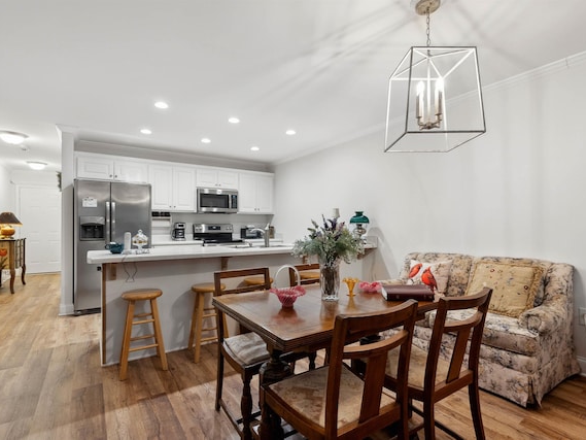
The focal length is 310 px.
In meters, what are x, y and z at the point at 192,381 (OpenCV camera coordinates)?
(-0.78, 1.25, 2.40)

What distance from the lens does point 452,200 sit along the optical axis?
11.2ft

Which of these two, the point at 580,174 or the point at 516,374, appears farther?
the point at 580,174

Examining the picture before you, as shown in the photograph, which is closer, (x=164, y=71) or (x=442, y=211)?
(x=164, y=71)

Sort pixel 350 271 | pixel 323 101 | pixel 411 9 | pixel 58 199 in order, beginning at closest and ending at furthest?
1. pixel 411 9
2. pixel 323 101
3. pixel 350 271
4. pixel 58 199

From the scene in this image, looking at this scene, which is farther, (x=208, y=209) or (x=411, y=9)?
(x=208, y=209)

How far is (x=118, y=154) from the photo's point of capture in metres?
5.06

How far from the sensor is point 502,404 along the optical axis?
2168mm

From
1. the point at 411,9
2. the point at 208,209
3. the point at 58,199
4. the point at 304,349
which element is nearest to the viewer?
the point at 304,349

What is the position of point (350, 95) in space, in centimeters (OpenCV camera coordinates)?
(59, -128, 322)

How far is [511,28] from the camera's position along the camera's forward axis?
216cm

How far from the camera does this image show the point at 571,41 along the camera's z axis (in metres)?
2.35

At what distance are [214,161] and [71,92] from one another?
3048 mm

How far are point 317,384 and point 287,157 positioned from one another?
4.90 metres

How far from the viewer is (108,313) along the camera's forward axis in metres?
2.67

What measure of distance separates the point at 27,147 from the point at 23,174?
2.89m

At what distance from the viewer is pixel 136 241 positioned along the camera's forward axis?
283cm

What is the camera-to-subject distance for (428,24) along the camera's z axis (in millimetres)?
2072

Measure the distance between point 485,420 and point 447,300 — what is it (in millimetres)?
1238

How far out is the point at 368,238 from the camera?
169 inches

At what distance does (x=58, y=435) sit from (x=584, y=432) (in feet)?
10.1

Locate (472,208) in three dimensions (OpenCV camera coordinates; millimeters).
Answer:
(1836, -117, 3246)

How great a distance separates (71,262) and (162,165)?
6.47ft
